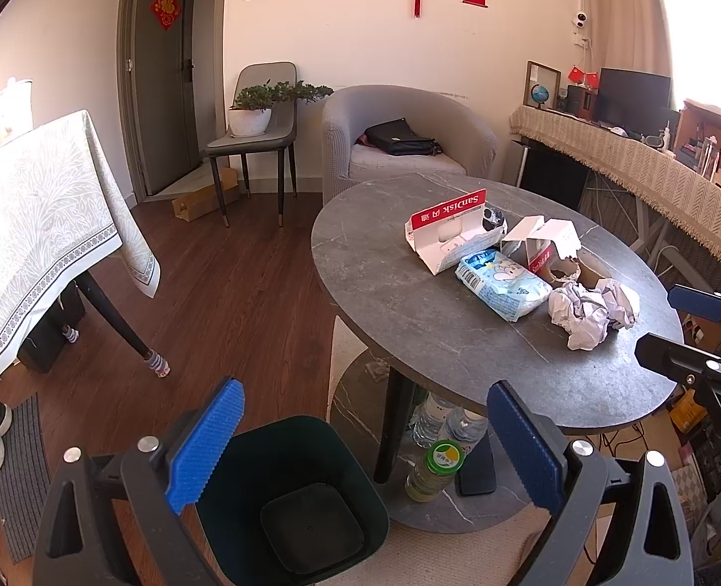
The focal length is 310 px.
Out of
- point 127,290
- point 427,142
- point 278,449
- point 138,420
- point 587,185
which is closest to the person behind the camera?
point 278,449

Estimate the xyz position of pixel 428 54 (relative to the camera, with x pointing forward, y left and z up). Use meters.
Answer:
(1.286, -0.370, 1.315)

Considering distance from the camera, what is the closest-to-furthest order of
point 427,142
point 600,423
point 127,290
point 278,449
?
point 600,423, point 278,449, point 127,290, point 427,142

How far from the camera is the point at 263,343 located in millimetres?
874

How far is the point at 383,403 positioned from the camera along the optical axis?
585 millimetres

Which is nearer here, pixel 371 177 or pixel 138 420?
pixel 138 420

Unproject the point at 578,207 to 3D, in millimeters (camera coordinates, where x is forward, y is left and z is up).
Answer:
(1481, -1334, 527)

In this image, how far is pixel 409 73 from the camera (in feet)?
4.49

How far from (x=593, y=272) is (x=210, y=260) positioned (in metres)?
1.31

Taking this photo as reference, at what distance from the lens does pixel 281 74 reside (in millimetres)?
1305

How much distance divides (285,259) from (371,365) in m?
0.71

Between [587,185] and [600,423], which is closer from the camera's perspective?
[600,423]

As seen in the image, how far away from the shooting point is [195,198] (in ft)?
5.22

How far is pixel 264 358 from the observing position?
828 millimetres

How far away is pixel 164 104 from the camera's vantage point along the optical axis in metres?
1.76

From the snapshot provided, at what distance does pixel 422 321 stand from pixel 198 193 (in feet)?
6.03

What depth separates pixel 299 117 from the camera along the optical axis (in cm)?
150.6

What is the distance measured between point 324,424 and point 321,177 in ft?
5.37

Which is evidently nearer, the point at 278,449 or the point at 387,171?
the point at 278,449

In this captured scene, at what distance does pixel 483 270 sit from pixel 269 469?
470 mm

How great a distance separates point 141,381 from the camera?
0.72 meters

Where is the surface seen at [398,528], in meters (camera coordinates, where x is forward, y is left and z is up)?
(0.481, -0.075, -0.475)

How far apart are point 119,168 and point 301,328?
195.2cm
